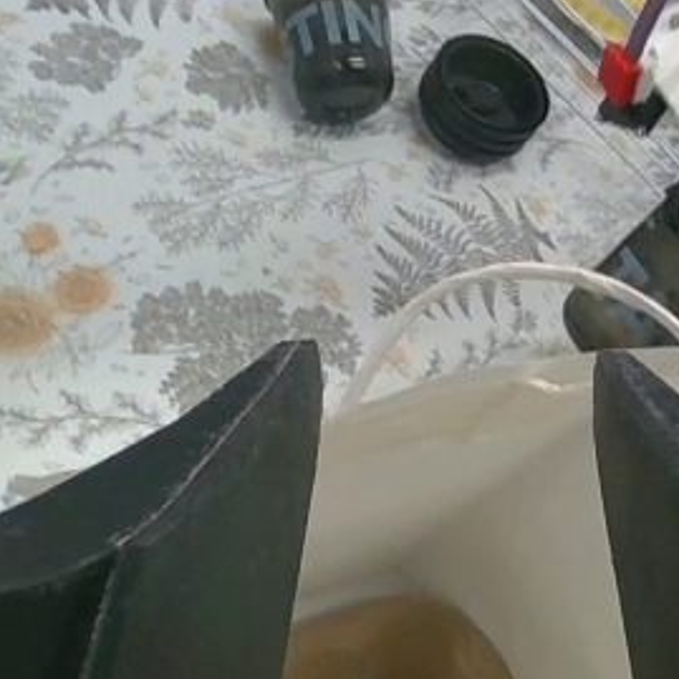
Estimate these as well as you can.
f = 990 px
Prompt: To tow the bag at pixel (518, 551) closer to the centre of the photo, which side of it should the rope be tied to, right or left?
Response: left

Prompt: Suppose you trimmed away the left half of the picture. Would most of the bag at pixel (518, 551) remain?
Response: yes

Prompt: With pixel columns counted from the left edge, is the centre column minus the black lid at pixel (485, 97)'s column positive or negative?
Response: negative

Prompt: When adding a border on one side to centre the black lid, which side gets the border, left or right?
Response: right

